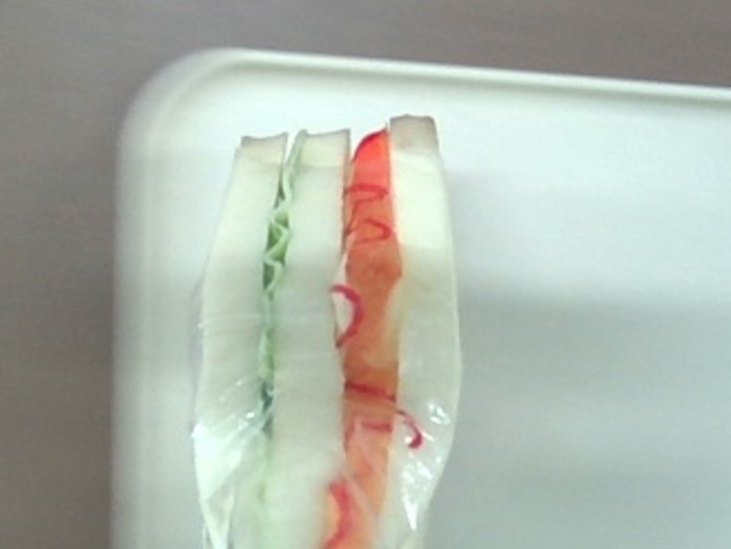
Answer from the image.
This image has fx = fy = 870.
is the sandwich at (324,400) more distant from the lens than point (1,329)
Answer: no
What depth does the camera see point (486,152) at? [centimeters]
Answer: The distance from the camera to point (486,152) is 27.8 centimeters.
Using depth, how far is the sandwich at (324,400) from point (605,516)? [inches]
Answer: A string stretched from the sandwich at (324,400) to point (605,516) would measure 7.7 inches.
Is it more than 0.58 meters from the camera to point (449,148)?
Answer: no
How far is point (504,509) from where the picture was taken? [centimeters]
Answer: Relative to the camera, point (504,509) sits at a depth of 29.5 centimeters.
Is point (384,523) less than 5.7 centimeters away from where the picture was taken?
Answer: no
